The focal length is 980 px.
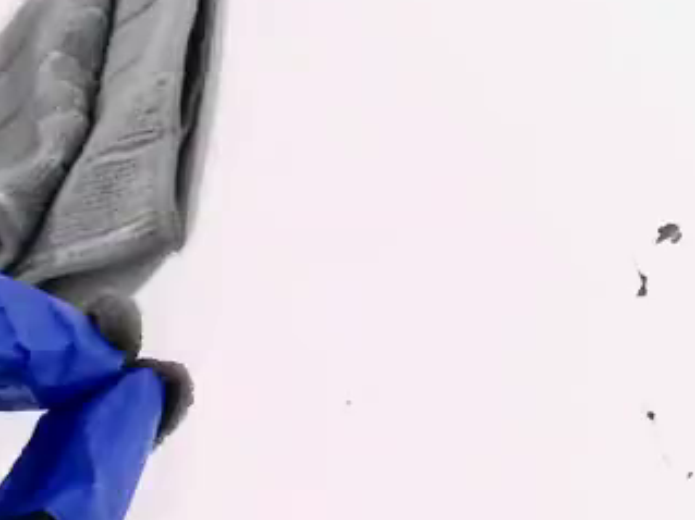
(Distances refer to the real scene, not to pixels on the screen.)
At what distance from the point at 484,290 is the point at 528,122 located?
0.113 ft

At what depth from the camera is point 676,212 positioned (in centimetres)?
16.0

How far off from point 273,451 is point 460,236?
5.8cm

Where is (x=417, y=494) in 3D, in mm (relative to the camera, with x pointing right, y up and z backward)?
(12, -40, -171)

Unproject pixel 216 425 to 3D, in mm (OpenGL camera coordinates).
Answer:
(-30, -38, -221)

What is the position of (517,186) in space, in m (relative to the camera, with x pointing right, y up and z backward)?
(0.031, 0.014, -0.186)

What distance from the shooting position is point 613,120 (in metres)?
0.18

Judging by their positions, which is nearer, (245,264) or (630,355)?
(630,355)

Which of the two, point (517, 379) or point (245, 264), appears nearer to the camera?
point (517, 379)

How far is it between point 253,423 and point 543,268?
73 mm

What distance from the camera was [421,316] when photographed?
0.619 feet

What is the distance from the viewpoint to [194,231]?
0.28 m

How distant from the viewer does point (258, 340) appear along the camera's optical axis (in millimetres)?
225

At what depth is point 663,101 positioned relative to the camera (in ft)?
0.56

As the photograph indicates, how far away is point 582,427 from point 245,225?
0.12 metres

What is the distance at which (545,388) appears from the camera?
0.533ft

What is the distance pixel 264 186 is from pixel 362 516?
10.6cm

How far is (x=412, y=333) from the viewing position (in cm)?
18.9

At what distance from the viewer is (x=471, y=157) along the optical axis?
19.8cm

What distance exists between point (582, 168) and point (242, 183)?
114 mm
